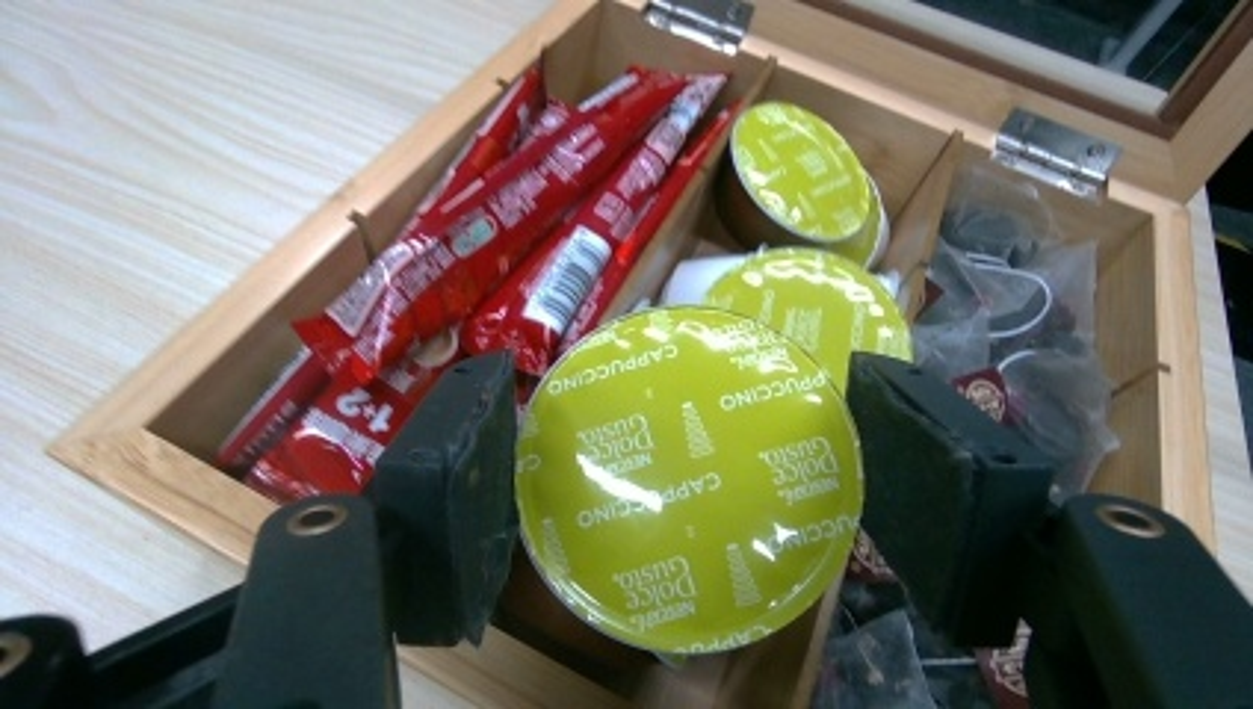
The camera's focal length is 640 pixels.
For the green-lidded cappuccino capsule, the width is 44 mm.
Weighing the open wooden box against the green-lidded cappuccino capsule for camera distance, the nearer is the green-lidded cappuccino capsule.
